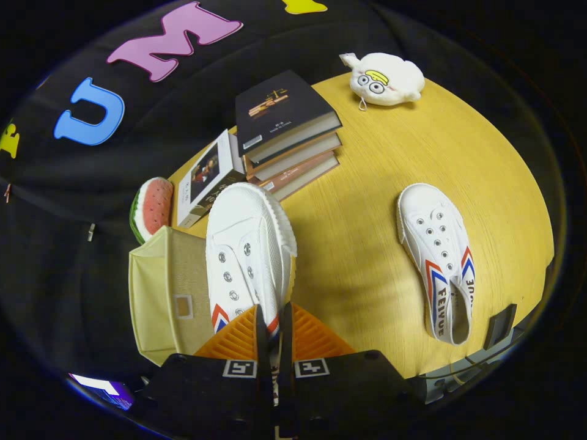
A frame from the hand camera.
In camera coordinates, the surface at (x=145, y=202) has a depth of 507 millimeters.
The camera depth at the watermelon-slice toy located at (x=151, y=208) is 513 millimeters.
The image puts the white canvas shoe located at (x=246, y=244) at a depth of 143 millimeters.
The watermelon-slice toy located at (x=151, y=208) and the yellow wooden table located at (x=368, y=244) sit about 605 millimeters from each other.
